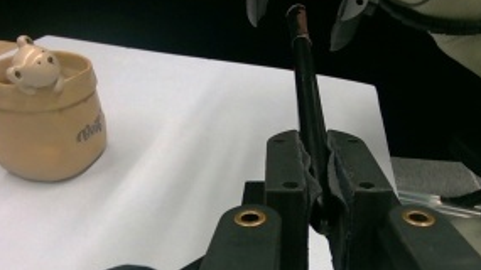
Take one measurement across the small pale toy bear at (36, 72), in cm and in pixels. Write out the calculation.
Physical size ≈ 3.2 cm
Edges: (29, 94), (44, 49)
Size in pixels = sqrt((44 - 29)^2 + (94 - 49)^2) = 47 px
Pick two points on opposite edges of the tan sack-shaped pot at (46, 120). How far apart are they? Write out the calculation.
Physical size ≈ 9.6 cm
Edges: (31, 53), (58, 179)
Size in pixels = sqrt((58 - 31)^2 + (179 - 53)^2) = 129 px
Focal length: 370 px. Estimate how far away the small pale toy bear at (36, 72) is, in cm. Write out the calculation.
Depth = focal length * physical size / size in pixels = 370 * 3.2 / 47 = 25.2 cm
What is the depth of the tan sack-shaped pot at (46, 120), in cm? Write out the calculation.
Depth = focal length * physical size / size in pixels = 370 * 9.6 / 129 = 27.5 cm
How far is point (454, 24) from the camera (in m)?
0.298
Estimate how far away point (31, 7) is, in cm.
103.3
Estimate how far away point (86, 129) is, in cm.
29.2
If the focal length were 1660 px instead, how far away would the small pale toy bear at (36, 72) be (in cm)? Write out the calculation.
Depth = focal length * physical size / size in pixels = 1660 * 3.2 / 47 = 113.0 cm
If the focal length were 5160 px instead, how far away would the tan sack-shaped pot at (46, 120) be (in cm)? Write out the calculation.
Depth = focal length * physical size / size in pixels = 5160 * 9.6 / 129 = 384.0 cm
